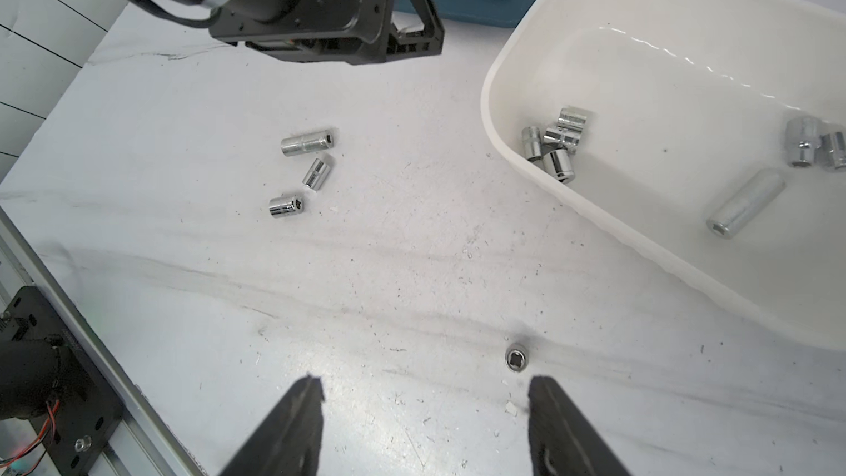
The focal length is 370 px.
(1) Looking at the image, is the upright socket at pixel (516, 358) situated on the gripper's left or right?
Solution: right
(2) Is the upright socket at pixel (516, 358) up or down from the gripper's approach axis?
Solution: down
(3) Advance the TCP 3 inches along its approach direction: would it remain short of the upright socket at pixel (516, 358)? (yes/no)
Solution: yes
